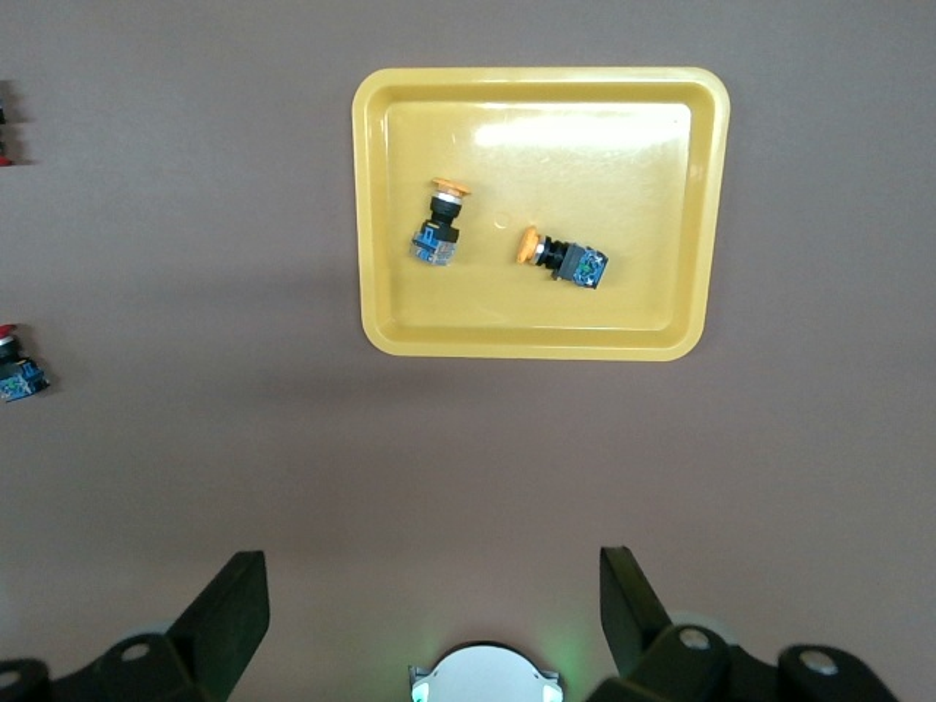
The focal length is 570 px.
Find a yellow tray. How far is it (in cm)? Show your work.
Pixel: (629, 315)
Endpoints: (357, 214), (717, 214)
Size in pixels = 717 - 357 = 360 px
Physical size: about 32.8 cm
Distance from the camera = focal length * physical size / size in pixels = 570 * 32.8 / 360 = 51.9 cm
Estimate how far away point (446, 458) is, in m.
0.62
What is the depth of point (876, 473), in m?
0.59
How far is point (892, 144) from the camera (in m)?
0.50
